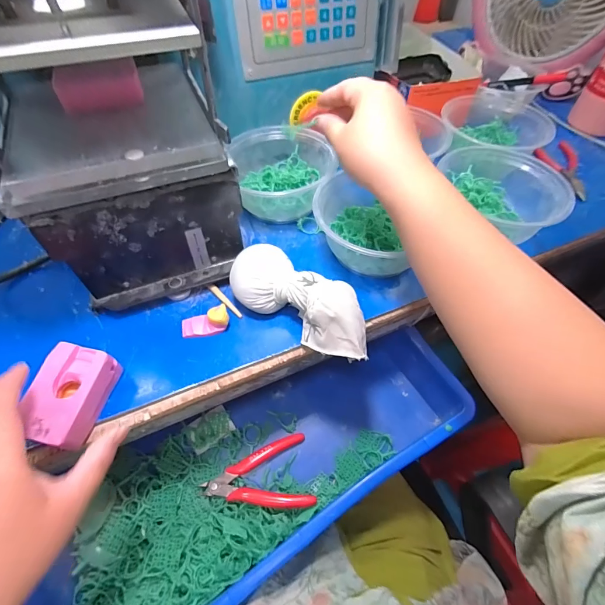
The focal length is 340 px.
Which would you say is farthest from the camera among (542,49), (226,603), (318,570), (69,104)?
(542,49)

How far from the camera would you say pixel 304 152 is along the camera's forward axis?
1.428ft

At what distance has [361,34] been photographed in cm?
39.5

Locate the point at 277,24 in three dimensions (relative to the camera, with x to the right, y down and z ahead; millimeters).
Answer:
(-26, -288, 357)

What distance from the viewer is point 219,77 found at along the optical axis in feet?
1.23

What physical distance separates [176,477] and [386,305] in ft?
0.96

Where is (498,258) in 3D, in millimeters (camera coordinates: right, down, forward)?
(129, -29, 227)

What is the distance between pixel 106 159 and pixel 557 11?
68.5 centimetres

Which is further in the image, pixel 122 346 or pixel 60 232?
pixel 122 346

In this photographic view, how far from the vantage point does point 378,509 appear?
404 millimetres

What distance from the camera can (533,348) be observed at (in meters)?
0.21

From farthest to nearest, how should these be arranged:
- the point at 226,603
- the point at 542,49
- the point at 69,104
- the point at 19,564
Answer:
the point at 542,49 → the point at 226,603 → the point at 69,104 → the point at 19,564

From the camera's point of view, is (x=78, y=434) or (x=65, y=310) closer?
(x=78, y=434)

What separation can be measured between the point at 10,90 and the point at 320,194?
265 millimetres

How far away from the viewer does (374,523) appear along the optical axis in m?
0.39

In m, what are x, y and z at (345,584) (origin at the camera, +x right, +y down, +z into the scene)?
(0.040, 0.264, 0.321)

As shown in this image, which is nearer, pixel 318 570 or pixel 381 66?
pixel 318 570

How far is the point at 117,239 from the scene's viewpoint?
28.1cm

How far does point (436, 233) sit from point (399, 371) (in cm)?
25.1

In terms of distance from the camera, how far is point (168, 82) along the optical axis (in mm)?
294

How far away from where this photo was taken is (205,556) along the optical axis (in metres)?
0.33

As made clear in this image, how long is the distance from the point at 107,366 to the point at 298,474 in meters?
0.24

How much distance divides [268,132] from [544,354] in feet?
1.24
